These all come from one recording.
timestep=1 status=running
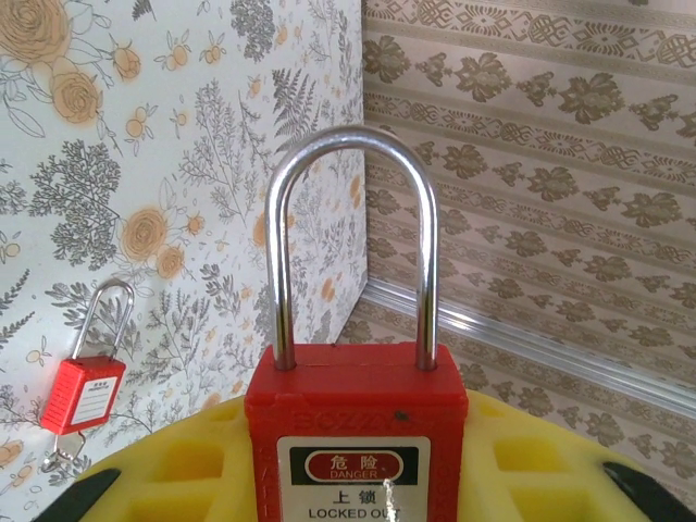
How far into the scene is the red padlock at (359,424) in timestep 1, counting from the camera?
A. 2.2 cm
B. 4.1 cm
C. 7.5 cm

C

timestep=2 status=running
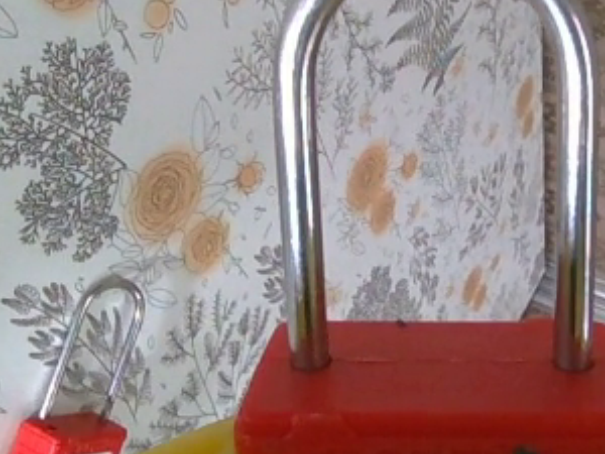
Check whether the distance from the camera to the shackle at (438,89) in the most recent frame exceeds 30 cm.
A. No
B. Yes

B

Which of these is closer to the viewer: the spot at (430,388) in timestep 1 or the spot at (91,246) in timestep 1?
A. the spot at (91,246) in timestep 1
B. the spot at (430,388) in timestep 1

B

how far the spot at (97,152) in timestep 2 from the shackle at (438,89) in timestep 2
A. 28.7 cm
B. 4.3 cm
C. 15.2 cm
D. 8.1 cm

A

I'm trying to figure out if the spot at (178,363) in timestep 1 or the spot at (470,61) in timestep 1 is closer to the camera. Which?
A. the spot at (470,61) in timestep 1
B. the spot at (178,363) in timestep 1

B

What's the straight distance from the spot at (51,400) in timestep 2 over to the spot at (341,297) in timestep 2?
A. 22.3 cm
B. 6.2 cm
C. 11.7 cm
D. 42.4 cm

A

